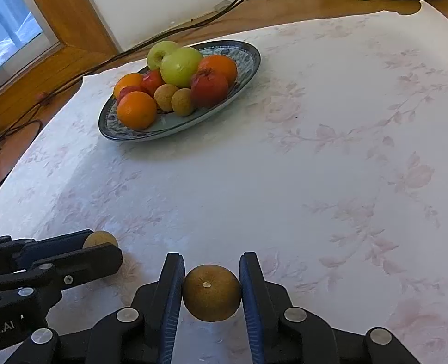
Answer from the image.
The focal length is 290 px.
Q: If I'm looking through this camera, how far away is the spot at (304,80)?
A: Around 23.7 cm.
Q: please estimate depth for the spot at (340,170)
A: Roughly 16.3 cm from the viewpoint.
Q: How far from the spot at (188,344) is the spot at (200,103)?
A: Around 17.3 cm, point to point.
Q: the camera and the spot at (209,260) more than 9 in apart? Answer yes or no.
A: no
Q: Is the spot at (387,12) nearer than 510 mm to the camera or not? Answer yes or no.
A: yes
